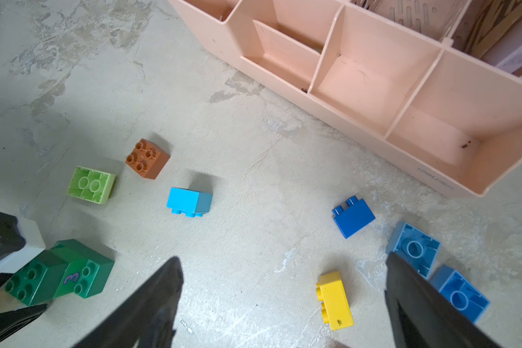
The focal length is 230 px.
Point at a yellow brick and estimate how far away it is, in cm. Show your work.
Position in the image: (335, 299)
Edge pixels: (321, 304), (346, 297)
Size in the image = √((346 − 321)² + (304 − 297)²) = 26 px
Real size ≈ 2.1 cm
Depth = focal length × real size / size in the image = 230 × 2.1 / 26 = 18.6 cm
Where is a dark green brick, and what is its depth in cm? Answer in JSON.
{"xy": [33, 280], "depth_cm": 20.6}
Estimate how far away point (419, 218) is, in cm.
22.7
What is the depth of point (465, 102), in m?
0.20
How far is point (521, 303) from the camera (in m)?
0.20
